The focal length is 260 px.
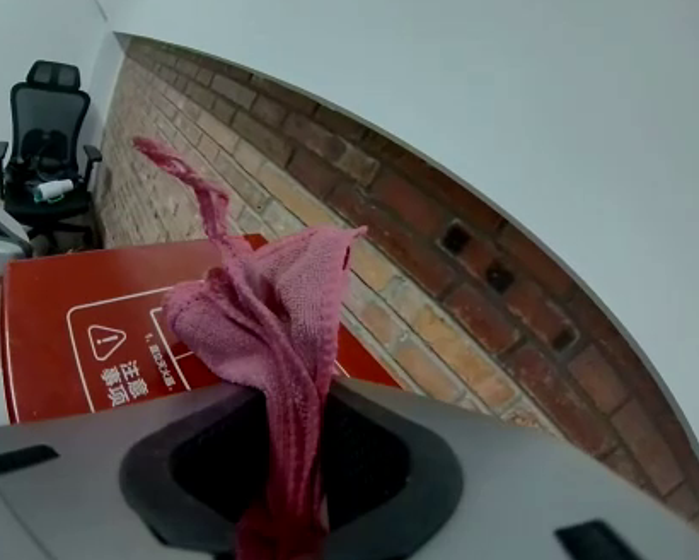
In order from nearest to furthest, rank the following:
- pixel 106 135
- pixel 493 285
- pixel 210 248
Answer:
pixel 210 248, pixel 493 285, pixel 106 135

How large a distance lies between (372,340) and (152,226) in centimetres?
88.8

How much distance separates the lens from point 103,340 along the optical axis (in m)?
0.09

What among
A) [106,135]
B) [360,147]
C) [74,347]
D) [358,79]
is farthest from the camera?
[106,135]

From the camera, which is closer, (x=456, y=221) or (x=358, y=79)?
(x=358, y=79)

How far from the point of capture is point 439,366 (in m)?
0.39

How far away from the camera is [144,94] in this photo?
0.75 m

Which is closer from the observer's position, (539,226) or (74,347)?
(74,347)

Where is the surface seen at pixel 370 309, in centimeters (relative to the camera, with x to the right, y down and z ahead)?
(3.5, 4.9, 42.4)

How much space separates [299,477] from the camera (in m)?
0.09

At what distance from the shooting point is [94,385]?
74mm

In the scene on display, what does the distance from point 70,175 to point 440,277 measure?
189.1 centimetres

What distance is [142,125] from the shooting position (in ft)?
2.52

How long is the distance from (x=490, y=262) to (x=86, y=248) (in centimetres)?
207.3

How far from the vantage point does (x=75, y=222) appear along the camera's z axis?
108.0 centimetres

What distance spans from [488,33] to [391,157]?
215 millimetres

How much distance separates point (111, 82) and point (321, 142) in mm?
1981

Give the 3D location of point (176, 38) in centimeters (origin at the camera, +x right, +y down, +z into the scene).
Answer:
(-42.4, -61.6, 38.8)

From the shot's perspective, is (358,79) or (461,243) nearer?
(358,79)

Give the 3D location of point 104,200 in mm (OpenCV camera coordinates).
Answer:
(-1539, -462, 1129)

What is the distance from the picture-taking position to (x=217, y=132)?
0.54 meters

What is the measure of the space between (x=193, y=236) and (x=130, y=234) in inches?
24.54

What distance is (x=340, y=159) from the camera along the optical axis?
40.3 cm
